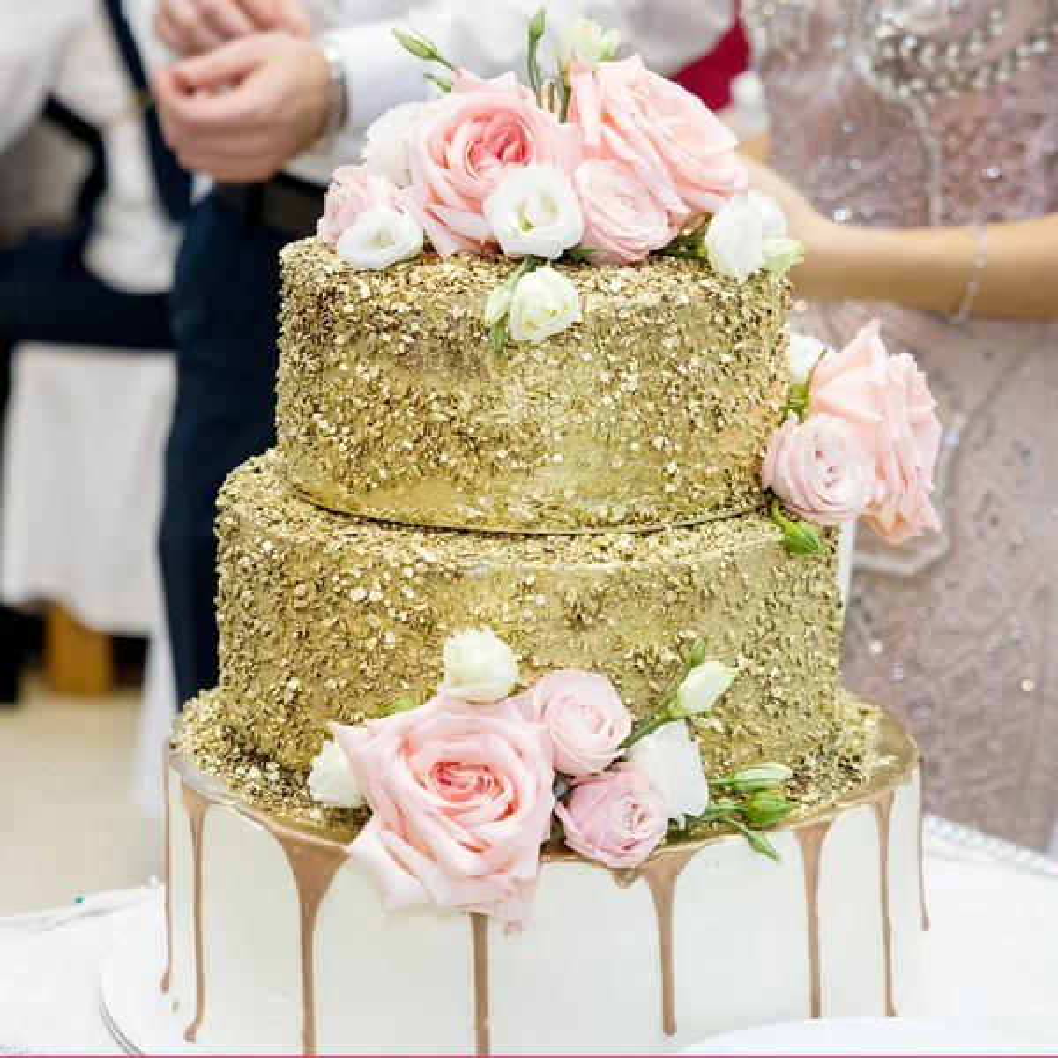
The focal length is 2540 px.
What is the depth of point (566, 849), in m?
1.058
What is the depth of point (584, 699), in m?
1.039
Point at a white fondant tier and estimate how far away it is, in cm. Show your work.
Pixel: (572, 949)
Edge pixels: (170, 949), (921, 923)
Apparent size = √((921 - 170)² + (949 - 923)²) = 751 px
Actual size ≈ 32.0 cm
Distance = focal length × actual size / apparent size = 2540 × 32.0 / 751 = 108.2 cm
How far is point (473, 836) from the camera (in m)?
1.009
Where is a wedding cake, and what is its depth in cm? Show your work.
Pixel: (551, 609)
Edge pixels: (508, 1046), (600, 30)
Apparent size = √((600 - 508)² + (1046 - 30)²) = 1020 px
Actual size ≈ 43.4 cm
Distance = focal length × actual size / apparent size = 2540 × 43.4 / 1020 = 108.1 cm
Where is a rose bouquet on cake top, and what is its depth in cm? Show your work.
Pixel: (528, 780)
Edge pixels: (316, 797), (789, 769)
Apparent size = √((789 - 316)² + (797 - 769)²) = 474 px
Actual size ≈ 19.1 cm
Distance = focal length × actual size / apparent size = 2540 × 19.1 / 474 = 102.4 cm
